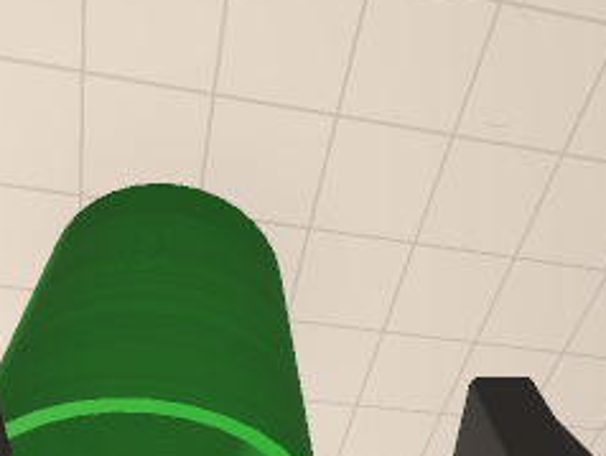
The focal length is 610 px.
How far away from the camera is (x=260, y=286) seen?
15.3cm

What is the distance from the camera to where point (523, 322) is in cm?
21.7

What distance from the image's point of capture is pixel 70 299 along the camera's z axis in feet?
0.41

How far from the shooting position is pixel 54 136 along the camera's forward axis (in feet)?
0.56

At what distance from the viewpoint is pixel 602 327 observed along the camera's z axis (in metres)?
0.22

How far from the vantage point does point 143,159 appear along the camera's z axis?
0.576 ft

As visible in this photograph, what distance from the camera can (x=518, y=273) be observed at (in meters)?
0.21
